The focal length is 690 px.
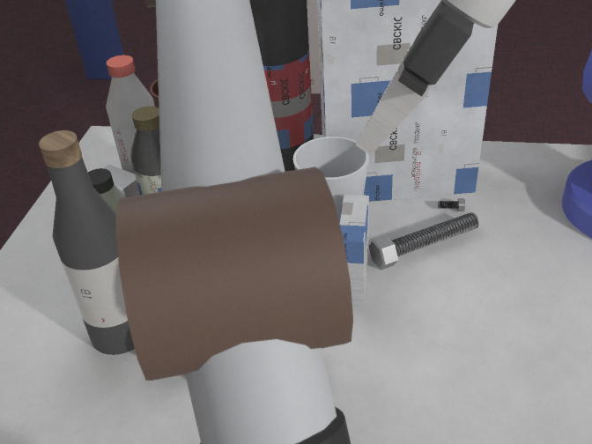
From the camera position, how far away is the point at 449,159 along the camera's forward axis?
2.669 feet

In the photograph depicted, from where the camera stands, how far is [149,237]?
0.266 m

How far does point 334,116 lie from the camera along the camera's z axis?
76.6 centimetres

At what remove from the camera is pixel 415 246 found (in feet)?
2.477

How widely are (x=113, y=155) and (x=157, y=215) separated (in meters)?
0.720

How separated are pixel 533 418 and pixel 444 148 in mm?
329

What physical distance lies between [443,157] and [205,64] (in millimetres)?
504

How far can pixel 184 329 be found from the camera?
10.44 inches

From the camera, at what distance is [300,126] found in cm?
86.6

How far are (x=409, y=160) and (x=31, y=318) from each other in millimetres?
454

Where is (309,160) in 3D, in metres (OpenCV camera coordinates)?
(0.015, -0.069, 0.775)

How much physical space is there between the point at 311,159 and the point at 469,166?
193 millimetres

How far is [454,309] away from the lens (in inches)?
27.61

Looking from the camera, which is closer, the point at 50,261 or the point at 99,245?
the point at 99,245

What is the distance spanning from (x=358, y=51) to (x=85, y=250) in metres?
0.343

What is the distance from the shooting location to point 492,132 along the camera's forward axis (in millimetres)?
2222

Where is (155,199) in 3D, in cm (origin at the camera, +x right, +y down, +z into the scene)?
(-5.8, -0.9, 28.2)

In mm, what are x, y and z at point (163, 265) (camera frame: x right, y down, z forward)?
(-50, 17, 262)

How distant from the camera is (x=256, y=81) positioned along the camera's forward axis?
14.39 inches
